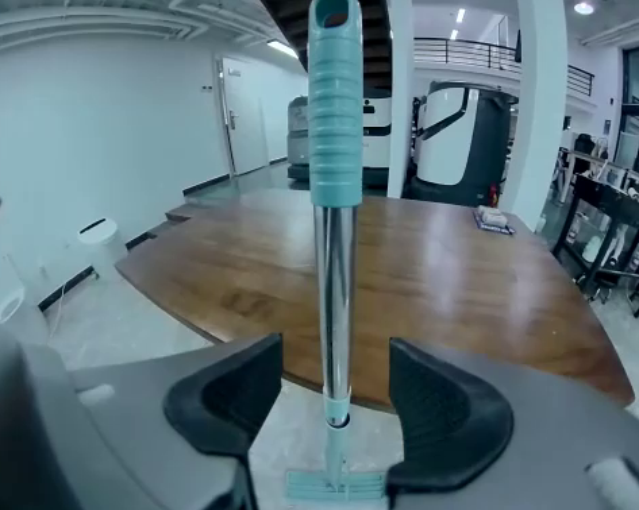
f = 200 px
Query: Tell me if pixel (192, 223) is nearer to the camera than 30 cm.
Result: no
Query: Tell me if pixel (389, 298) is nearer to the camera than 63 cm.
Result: yes
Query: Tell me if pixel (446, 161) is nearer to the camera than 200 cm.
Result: yes
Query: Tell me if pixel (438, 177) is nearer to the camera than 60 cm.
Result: no
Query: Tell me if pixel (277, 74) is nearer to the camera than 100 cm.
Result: no
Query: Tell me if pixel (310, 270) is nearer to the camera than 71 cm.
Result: yes
